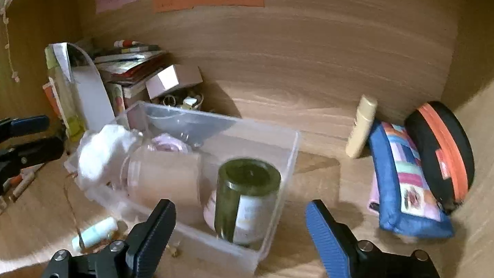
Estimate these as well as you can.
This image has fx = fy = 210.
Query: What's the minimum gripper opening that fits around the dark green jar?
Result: 3.8cm.
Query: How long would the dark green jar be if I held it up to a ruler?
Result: 6.0cm.
